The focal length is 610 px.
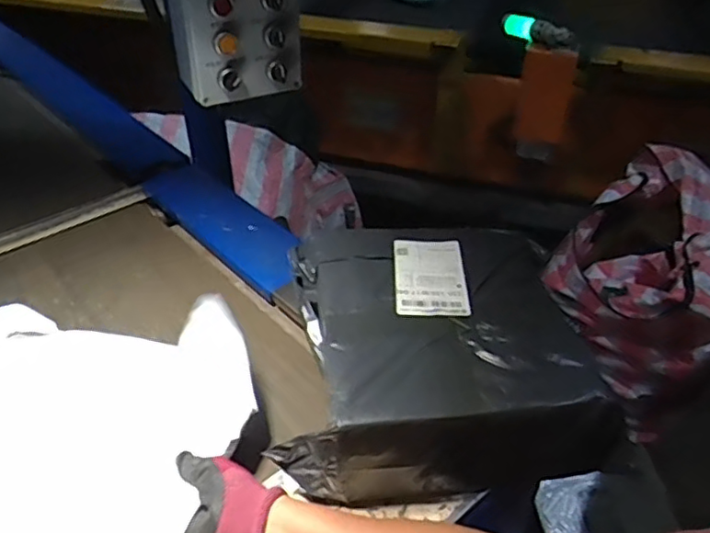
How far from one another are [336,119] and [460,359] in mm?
1546

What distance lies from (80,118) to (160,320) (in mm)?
649

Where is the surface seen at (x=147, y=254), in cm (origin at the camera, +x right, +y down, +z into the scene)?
(-32.2, -1.9, 95.2)

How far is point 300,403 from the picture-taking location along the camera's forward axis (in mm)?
712

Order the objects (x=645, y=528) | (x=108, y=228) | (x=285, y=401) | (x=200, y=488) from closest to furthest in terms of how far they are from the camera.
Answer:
(x=200, y=488) → (x=285, y=401) → (x=108, y=228) → (x=645, y=528)

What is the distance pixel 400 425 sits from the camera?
0.523m

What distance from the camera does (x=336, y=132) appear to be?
2.024 metres

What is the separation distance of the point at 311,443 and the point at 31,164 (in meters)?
1.183

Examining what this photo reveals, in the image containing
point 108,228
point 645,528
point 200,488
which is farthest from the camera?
point 645,528

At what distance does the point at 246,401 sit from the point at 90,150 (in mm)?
808

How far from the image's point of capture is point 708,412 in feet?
4.478

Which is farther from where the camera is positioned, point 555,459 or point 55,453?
point 55,453

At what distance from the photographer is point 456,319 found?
24.35 inches

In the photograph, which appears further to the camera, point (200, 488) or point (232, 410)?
point (232, 410)

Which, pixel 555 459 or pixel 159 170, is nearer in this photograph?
pixel 555 459

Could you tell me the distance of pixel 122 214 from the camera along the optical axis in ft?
3.376

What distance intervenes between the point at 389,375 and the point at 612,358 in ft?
3.416

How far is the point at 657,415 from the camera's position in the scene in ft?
4.706

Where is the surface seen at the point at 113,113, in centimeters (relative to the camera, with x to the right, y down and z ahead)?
(-49.2, -31.2, 125.0)

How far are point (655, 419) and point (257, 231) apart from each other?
42.27 inches

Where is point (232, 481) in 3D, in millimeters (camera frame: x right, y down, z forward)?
(-105, 184, 523)

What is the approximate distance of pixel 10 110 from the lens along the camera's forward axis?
1357 mm

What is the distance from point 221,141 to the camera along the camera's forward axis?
1075 millimetres
